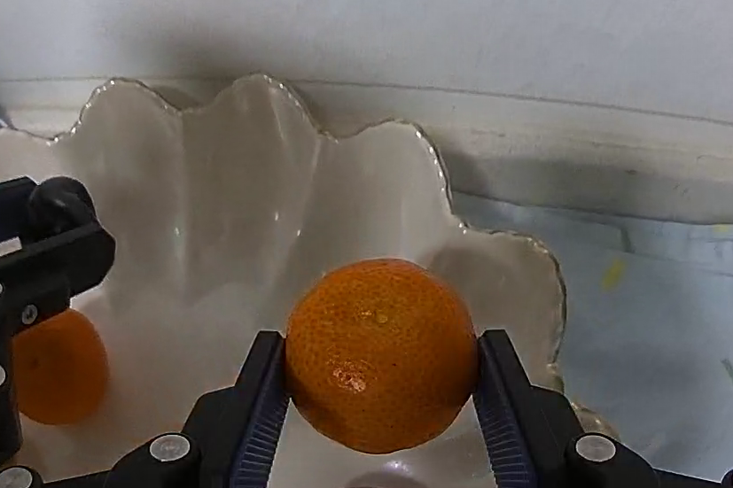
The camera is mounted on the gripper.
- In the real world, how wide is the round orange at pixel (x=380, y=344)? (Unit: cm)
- 4.0 cm
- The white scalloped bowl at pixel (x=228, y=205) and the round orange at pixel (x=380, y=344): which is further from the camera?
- the white scalloped bowl
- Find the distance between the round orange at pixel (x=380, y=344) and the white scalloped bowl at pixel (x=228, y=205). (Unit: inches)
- 4.9 in
